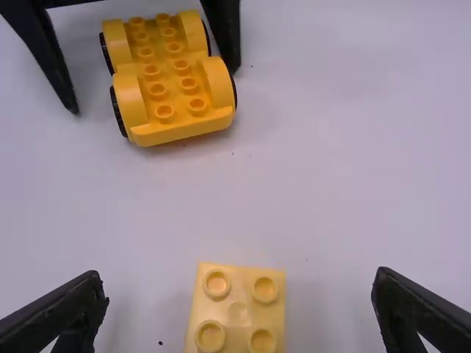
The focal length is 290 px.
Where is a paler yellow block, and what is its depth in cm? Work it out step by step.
Position in the image: (238, 310)
Edges: (192, 308), (284, 309)
Size in the image = sqrt((284 - 192)^2 + (309 - 308)^2) = 92 px
True size ≈ 3.1 cm
Distance from the camera = focal length * true size / size in the image = 290 * 3.1 / 92 = 9.8 cm
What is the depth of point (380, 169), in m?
0.155
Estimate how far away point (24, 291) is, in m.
0.115
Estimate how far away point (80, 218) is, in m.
0.133
